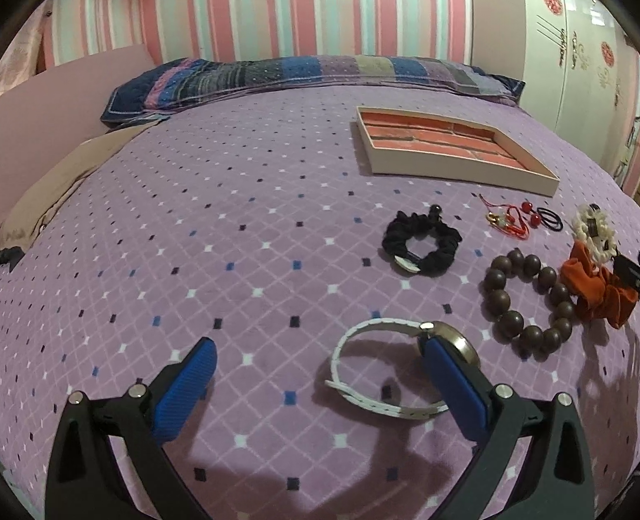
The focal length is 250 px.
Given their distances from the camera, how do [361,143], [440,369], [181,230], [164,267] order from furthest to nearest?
[361,143]
[181,230]
[164,267]
[440,369]

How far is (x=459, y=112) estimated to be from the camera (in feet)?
1.963

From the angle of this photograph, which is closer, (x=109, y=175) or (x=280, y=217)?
(x=280, y=217)

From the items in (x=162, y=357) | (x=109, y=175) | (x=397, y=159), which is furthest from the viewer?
(x=109, y=175)

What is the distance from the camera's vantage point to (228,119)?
581 millimetres

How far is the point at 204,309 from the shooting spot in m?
0.169

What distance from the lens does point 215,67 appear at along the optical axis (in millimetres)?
1066

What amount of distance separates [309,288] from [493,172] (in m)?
0.301

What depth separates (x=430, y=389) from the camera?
12.6 cm

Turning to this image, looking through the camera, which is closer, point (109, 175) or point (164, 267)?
point (164, 267)

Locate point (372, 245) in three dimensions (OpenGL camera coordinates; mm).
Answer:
(44, 12, -211)

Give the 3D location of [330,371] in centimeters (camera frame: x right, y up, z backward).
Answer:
(0.6, -6.5, -13.7)

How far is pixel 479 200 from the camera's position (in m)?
0.264

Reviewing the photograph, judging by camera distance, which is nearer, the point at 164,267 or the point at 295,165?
the point at 164,267

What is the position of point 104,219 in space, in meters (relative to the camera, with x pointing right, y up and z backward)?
(-0.327, 0.062, -0.279)

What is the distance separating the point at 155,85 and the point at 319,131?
1159 millimetres

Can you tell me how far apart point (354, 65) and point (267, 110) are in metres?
0.577

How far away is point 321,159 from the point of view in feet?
1.122

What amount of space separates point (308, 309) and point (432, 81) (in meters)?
1.250

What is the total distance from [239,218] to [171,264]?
8.3 cm

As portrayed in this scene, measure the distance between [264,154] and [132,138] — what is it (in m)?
0.672

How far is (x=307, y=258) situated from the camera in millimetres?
203

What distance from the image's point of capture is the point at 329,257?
0.204 metres
